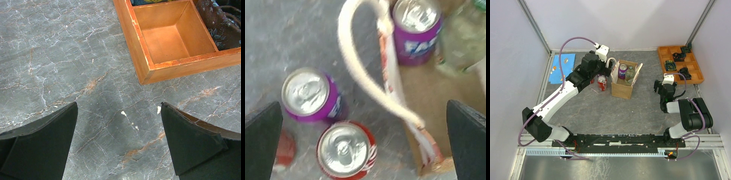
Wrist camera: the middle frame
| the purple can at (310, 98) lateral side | left |
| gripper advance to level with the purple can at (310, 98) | 10 cm |
